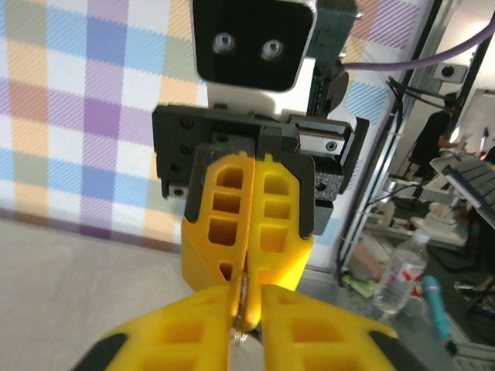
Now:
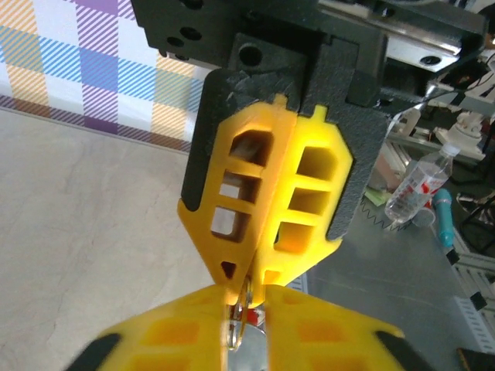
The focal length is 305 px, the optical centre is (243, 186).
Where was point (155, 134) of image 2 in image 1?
[146, 237]
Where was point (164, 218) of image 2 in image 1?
hidden
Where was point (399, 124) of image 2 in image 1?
[377, 216]
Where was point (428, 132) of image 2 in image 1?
[407, 222]
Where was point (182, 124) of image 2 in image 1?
[171, 227]
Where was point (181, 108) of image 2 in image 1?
[170, 213]
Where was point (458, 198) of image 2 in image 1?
[456, 286]
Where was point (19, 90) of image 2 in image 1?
[22, 202]
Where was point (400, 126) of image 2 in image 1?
[378, 218]
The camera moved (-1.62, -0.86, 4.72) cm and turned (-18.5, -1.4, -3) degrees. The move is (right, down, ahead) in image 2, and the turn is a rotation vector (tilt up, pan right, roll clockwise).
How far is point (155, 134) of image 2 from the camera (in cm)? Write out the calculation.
Same point in image 1: (146, 237)
Lens distortion: small
Without the rotation = (146, 237) rotated by (18.5, 1.4, 3) degrees = (154, 133)
Shift in x = 154 − 155 = -1 px, too small to triangulate
Estimated depth ≈ 81.5 cm
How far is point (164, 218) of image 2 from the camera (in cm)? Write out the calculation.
Same point in image 1: hidden, so can't triangulate
Estimated depth ≈ 58.7 cm
